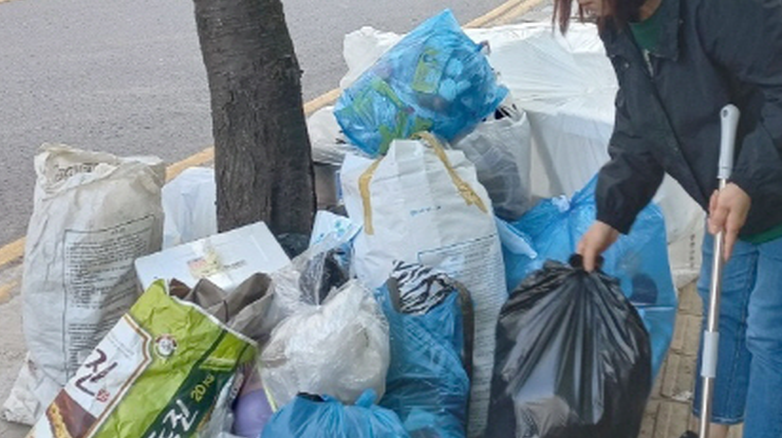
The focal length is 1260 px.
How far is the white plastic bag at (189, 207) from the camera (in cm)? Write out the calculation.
Endpoints: (189, 168), (189, 242)
Physical size ≈ 25.9 cm
Size in the image = 242 − 168 = 74 px
Depth = focal length × physical size / size in the image = 1260 × 25.9 / 74 = 441.0 cm
